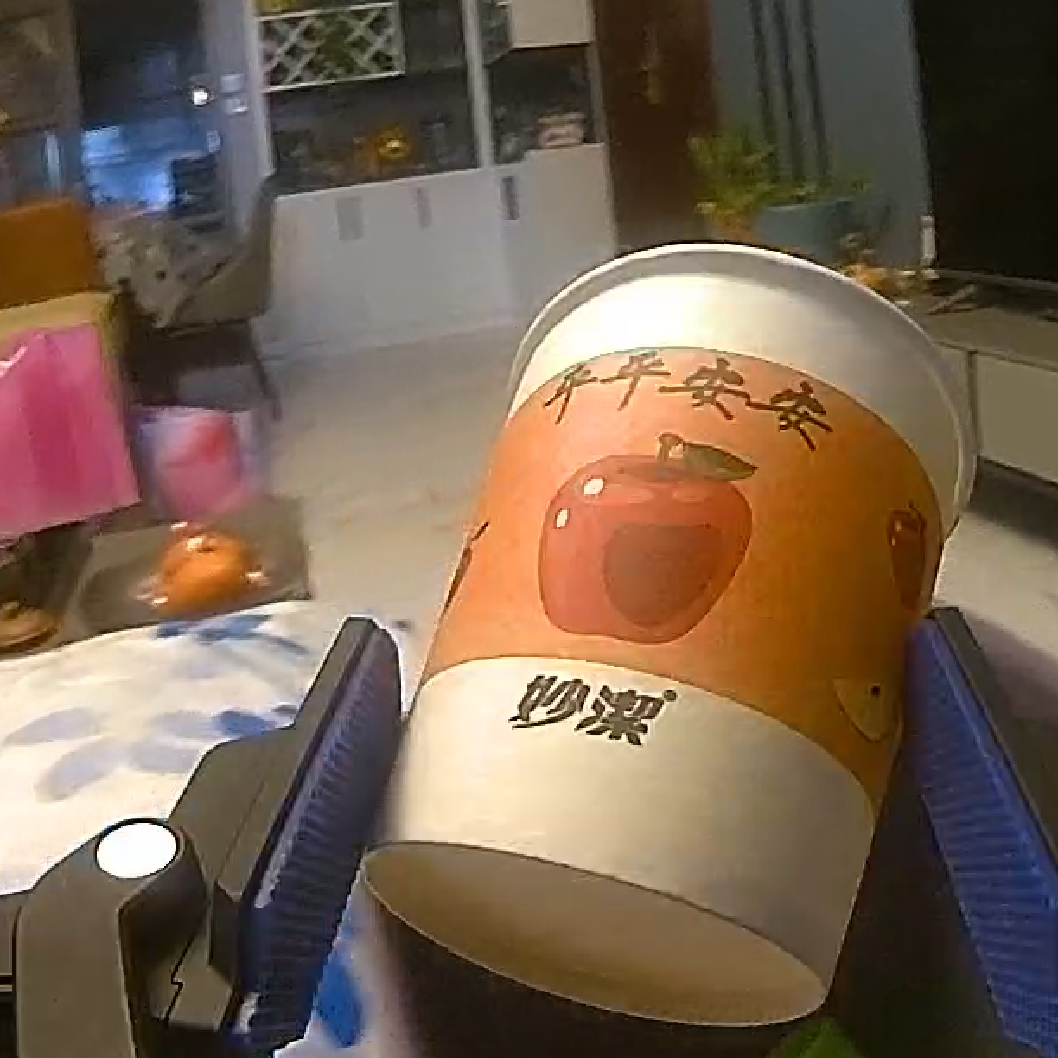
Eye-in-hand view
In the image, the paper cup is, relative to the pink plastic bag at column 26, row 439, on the right.
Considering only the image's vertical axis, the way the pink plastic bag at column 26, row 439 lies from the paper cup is up.
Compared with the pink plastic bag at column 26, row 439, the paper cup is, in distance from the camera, closer.
